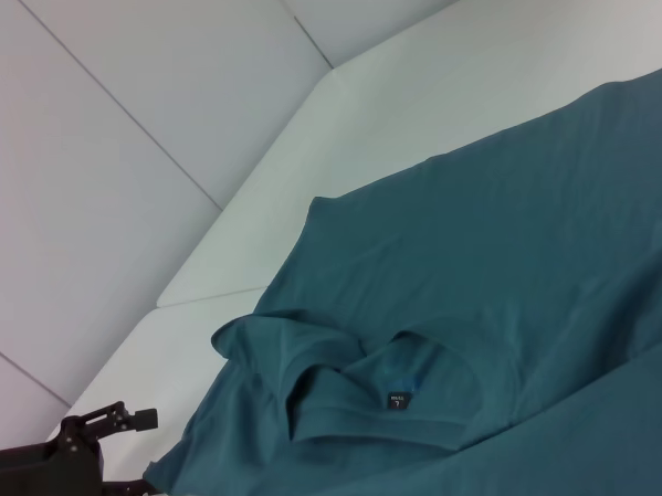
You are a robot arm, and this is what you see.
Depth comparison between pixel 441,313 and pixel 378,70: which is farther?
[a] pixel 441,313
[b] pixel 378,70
b
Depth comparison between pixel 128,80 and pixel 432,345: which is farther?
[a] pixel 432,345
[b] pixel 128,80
b
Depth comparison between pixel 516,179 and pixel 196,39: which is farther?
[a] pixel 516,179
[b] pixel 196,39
b
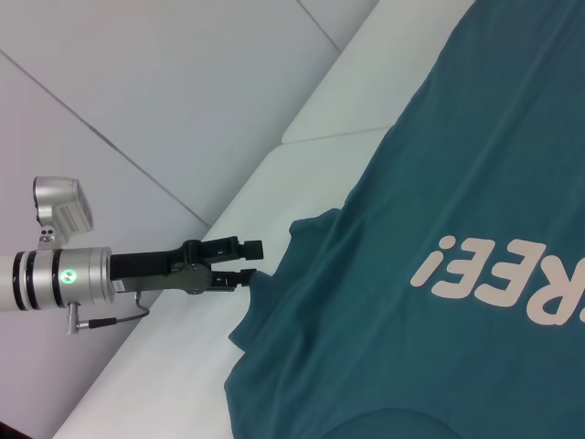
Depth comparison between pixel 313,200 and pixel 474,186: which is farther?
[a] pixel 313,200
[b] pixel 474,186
a
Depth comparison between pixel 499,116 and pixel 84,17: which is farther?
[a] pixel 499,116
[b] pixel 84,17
b
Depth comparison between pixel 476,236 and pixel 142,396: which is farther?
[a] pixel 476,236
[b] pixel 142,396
b
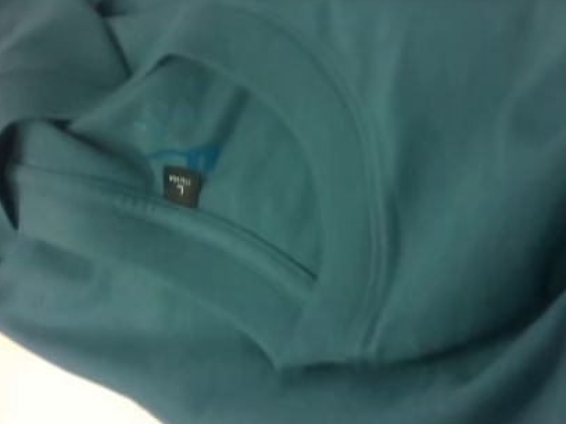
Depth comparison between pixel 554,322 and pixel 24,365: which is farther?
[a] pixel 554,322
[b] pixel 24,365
b
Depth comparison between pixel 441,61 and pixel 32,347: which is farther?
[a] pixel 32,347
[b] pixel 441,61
a
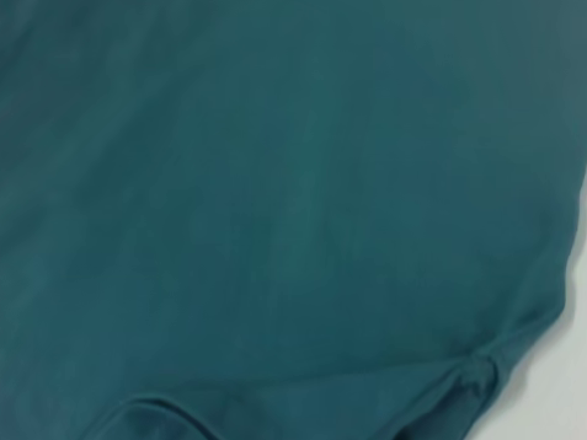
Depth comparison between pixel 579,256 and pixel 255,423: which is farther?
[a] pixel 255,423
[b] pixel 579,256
b
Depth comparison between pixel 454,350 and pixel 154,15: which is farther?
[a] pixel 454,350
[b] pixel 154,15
b
